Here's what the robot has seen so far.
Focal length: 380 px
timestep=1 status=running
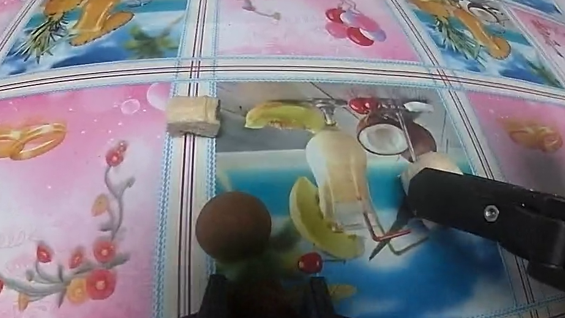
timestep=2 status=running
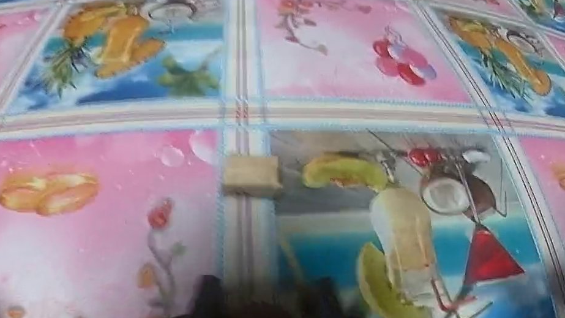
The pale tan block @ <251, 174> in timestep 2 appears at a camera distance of 0.14 metres.
